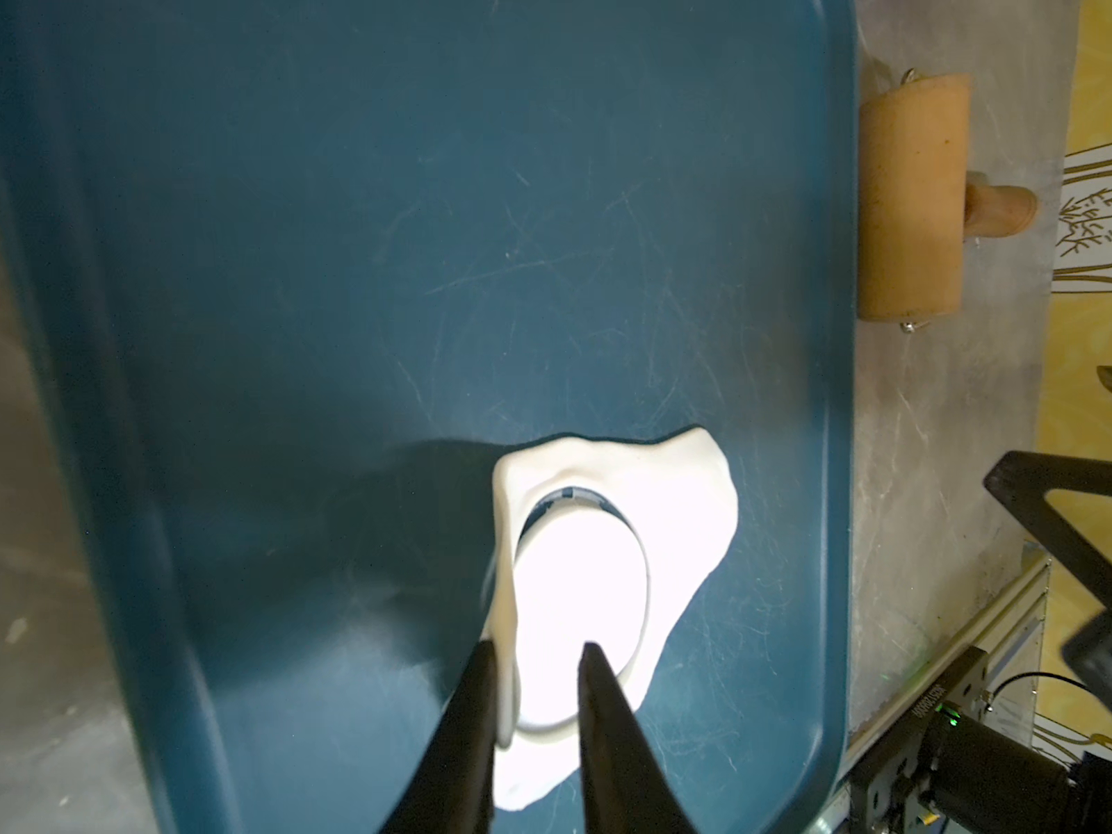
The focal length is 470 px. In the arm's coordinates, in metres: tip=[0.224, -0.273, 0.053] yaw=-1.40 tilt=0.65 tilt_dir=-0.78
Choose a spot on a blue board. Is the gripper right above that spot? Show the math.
Blue board: pixel (390, 238)
Spot straight below the gripper: (453, 582)
Gap right in the image: about -0.014 m
Gap up in the image: about 0.086 m
Image right, in the arm's axes = (cos(yaw), sin(yaw)) = (cos(-1.40), sin(-1.40)) = (0.170, -0.985)
Image up, in the arm's axes = (-sin(yaw), cos(yaw)) = (0.985, 0.170)
Move = gap right * image right + gap up * image up = -0.014 * (0.170, -0.985) + 0.086 * (0.985, 0.170) = (0.082, 0.028) m
Target = tip + move = (0.224, -0.273) + (0.082, 0.028) = (0.306, -0.245) m
Length of the move = sqrt(0.082^2 + 0.028^2) = 0.087 m
Lined up (within 0.02 m)? 0.087 >= 0.02, so no
